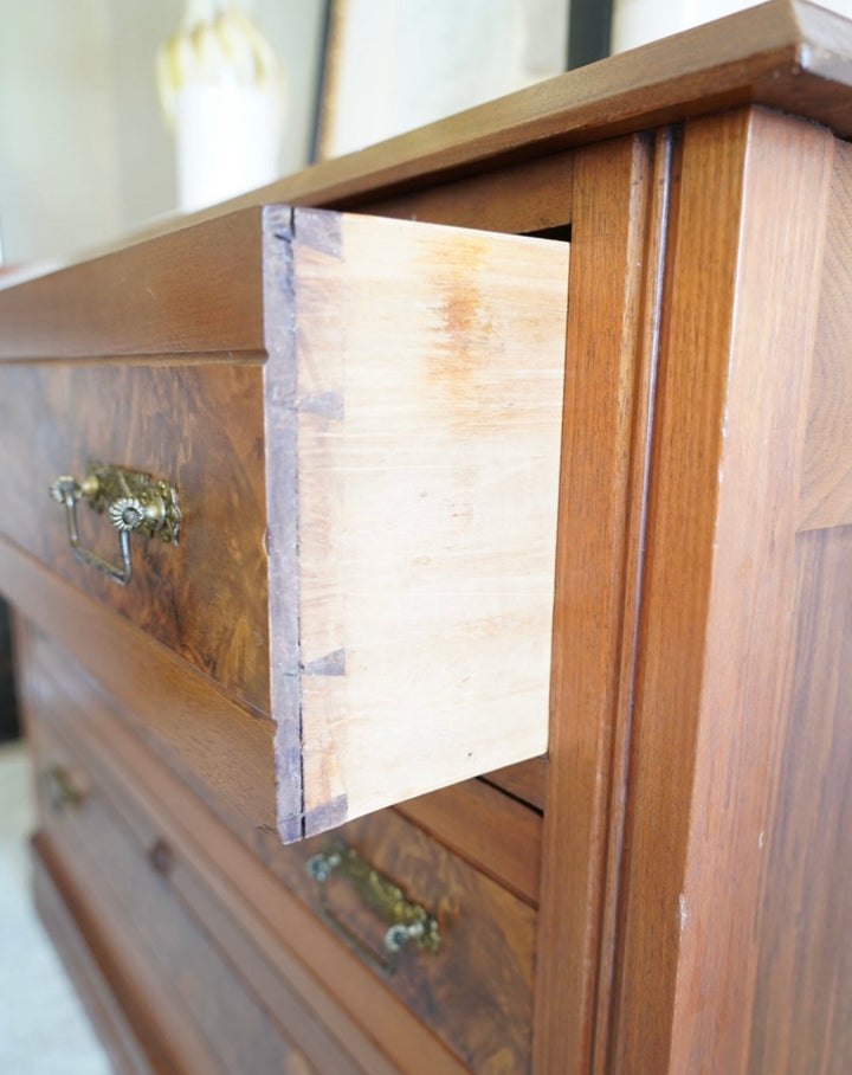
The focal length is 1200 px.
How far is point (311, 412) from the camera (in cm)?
37.4
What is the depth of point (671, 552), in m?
0.41
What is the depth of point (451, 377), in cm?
39.8
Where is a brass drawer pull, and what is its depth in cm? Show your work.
Position in the image: (378, 902)
Edge pixels: (314, 855), (433, 953)
Span in pixels = √((433 − 314)² + (953 − 855)²) = 154 px
Actual span ≈ 6.9 cm
Depth = focal length × actual span ÷ span in pixels = 1200 × 6.9 ÷ 154 = 53.8 cm
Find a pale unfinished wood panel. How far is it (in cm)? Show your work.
Position in the image: (408, 503)
Edge pixels: (399, 797), (423, 229)
Span in pixels = √((423 − 399)² + (797 − 229)²) = 569 px
Actual span ≈ 18.8 cm
Depth = focal length × actual span ÷ span in pixels = 1200 × 18.8 ÷ 569 = 39.6 cm
